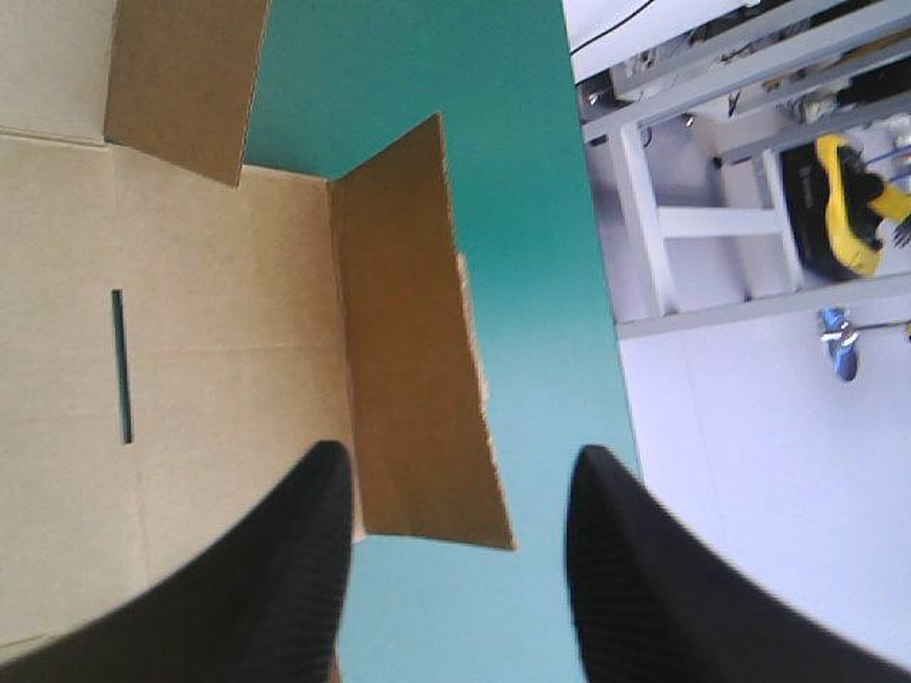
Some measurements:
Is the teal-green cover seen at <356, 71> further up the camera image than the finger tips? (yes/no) Yes.
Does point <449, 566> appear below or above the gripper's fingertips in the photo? In the photo, point <449, 566> is below the gripper's fingertips.
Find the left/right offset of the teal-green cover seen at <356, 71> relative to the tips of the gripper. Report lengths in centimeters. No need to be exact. Close to 6 cm left.
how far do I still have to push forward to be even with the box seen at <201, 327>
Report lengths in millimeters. About 169 mm.
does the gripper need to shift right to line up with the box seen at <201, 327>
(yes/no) no
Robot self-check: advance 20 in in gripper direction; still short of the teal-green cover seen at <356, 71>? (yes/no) no
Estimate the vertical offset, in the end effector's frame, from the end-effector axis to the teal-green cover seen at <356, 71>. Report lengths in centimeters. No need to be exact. It's 6 cm up.
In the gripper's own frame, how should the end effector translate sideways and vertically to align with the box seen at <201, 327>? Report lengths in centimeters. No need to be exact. Shift 11 cm left and 4 cm down.
